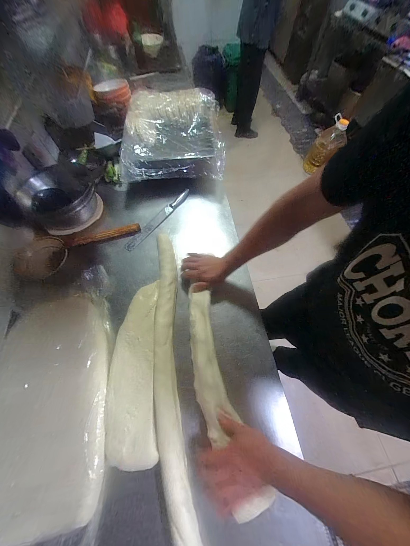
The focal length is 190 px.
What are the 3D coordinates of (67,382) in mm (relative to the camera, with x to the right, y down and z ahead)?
(-363, 287, 489)

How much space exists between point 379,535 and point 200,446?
12.46 inches

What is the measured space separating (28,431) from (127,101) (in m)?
1.303

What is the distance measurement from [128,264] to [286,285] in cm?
119.0

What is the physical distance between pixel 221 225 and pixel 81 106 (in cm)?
77.6

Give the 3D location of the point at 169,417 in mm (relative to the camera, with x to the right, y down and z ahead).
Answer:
(-87, 356, 458)

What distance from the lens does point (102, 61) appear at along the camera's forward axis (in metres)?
1.076

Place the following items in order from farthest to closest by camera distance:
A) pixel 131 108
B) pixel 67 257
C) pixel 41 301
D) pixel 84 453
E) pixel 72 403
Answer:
pixel 131 108
pixel 67 257
pixel 41 301
pixel 72 403
pixel 84 453

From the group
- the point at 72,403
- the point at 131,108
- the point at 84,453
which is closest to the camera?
the point at 84,453

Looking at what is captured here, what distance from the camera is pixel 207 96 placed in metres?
0.898

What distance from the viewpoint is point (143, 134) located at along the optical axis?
0.783 m

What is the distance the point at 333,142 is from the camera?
5.745ft

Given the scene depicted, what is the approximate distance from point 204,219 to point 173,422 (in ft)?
2.177

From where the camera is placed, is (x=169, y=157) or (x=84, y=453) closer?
(x=84, y=453)

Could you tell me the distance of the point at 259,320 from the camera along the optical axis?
1.935ft

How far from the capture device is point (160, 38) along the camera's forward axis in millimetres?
1274

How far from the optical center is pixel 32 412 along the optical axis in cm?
45.6

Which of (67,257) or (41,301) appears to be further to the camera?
(67,257)

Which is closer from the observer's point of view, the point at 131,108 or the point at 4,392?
the point at 4,392

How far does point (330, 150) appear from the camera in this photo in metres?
1.785

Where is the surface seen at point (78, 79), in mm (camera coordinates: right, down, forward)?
(-528, -806, 773)

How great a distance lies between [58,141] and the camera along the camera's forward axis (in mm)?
782

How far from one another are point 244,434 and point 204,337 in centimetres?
22.2
